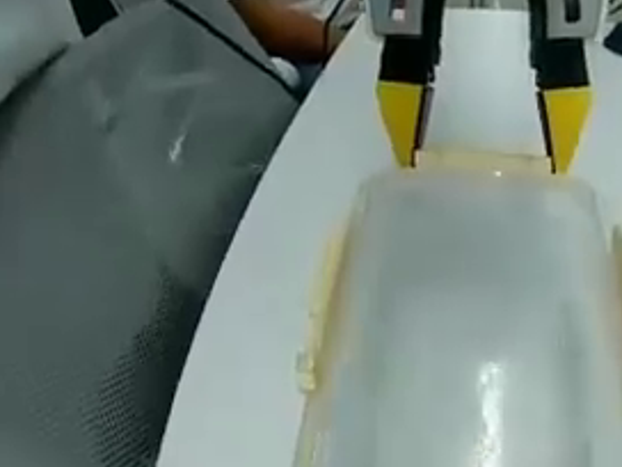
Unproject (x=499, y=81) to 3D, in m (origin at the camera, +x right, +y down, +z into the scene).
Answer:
(0.169, -0.157, 0.432)

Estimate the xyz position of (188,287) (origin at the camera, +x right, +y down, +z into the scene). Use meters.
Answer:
(-0.088, 0.034, 0.337)

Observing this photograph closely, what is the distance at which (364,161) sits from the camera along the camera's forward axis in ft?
1.218

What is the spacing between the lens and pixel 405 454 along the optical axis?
6.45 inches

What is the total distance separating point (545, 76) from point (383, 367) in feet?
0.473

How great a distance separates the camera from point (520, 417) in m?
0.163

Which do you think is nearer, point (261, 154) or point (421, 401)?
point (421, 401)

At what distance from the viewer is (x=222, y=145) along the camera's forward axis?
395mm

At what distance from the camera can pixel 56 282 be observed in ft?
0.841

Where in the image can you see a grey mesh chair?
(30, 330)

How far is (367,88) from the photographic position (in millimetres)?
461

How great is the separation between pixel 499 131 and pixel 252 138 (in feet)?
0.682

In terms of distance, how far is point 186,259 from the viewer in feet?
1.125

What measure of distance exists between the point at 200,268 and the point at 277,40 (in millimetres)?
603

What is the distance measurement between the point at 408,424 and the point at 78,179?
24.8 centimetres

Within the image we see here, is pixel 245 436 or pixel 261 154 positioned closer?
pixel 245 436

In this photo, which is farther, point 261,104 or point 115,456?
point 261,104

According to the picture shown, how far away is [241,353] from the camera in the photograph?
270mm
